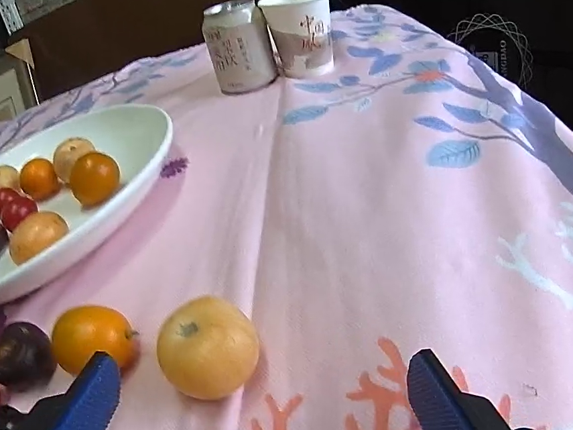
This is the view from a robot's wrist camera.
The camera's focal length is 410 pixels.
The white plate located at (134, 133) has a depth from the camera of 345 millimeters.
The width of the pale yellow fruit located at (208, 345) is 39 millimeters.
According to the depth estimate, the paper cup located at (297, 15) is 341 millimeters from the camera.
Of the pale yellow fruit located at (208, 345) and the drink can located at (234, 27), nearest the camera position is the pale yellow fruit.
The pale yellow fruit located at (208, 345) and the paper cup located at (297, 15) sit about 319 millimeters from each other.
